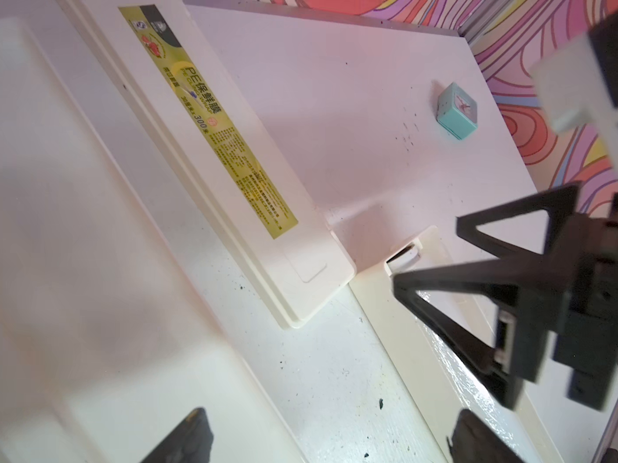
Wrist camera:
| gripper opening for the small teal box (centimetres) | 7.5 |
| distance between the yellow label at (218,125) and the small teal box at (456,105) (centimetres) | 36.5 |
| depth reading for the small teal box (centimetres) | 45.1 |
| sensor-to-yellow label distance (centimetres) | 26.4 |
